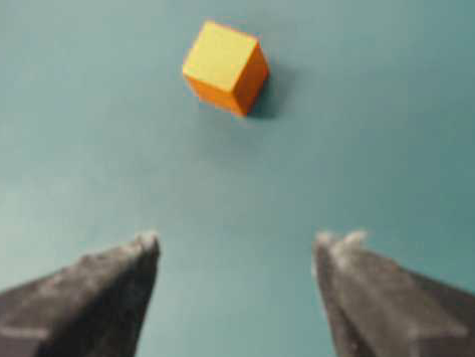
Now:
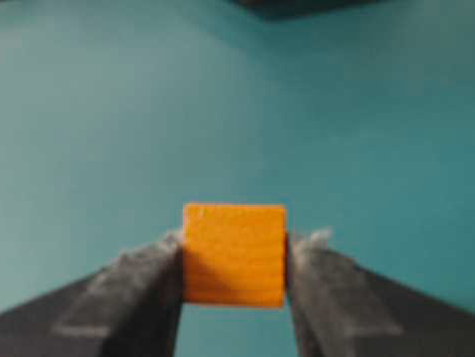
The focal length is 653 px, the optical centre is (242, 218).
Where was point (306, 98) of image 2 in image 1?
out of view
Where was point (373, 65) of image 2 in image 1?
out of view
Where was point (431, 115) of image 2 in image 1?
out of view
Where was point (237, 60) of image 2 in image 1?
out of view
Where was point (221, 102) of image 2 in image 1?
out of view
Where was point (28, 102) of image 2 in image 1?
out of view
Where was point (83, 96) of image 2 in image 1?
out of view
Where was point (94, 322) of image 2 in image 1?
on the gripper
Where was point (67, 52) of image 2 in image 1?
out of view
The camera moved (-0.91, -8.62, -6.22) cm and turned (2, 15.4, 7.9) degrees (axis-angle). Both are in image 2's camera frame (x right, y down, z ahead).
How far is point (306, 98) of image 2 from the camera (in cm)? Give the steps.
Match in image 1: out of view, so can't triangulate
Estimated depth ≈ 36.8 cm
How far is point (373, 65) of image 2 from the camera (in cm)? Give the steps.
Match in image 1: out of view, so can't triangulate
Estimated depth ≈ 37.2 cm
